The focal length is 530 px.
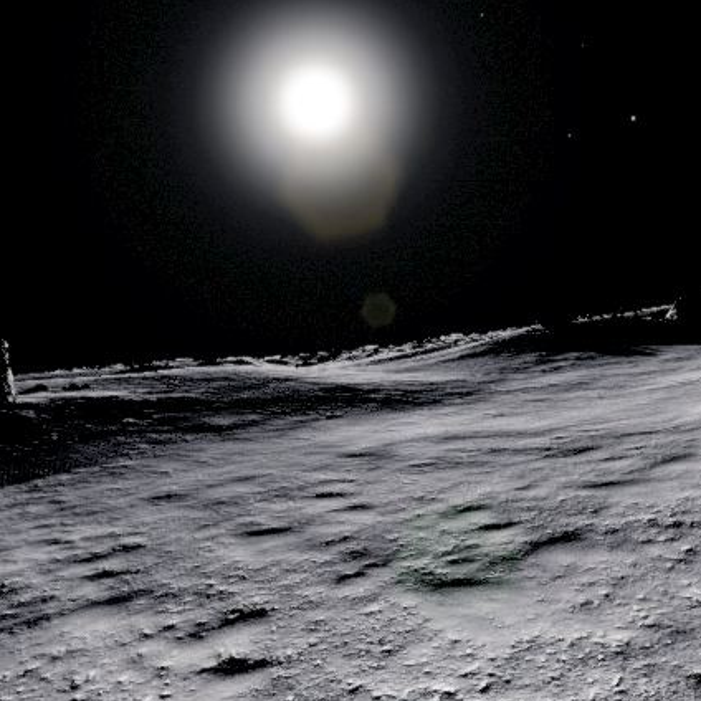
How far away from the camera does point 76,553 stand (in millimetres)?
9296

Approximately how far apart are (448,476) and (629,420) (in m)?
6.00

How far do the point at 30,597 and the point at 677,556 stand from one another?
834 centimetres

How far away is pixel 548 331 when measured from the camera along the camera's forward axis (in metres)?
41.5

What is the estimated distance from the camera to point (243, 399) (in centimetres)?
2502

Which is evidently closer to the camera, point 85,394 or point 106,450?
point 106,450

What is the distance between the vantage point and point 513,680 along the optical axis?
3.90m

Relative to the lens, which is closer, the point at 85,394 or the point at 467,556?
the point at 467,556

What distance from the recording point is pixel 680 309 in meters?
40.6

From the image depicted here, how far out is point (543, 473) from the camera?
32.4 ft

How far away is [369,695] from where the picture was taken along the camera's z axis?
4071 millimetres

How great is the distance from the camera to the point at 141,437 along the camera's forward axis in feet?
64.1

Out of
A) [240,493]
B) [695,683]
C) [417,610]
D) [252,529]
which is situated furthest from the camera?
[240,493]

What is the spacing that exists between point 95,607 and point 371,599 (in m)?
3.66

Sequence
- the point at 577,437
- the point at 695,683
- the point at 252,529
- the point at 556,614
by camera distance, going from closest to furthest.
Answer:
the point at 695,683
the point at 556,614
the point at 252,529
the point at 577,437

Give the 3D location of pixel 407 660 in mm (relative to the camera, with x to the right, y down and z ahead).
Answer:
(505, 2694, 4465)

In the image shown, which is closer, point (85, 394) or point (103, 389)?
point (85, 394)

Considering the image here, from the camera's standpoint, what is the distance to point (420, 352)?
185 feet

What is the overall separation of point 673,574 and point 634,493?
284 cm

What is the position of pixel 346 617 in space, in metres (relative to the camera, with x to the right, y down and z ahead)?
(-0.03, 2.83, 5.52)

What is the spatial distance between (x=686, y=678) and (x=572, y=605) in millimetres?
1371

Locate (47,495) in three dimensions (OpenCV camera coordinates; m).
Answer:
(-7.63, 3.73, 14.05)

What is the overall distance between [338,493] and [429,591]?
507 cm
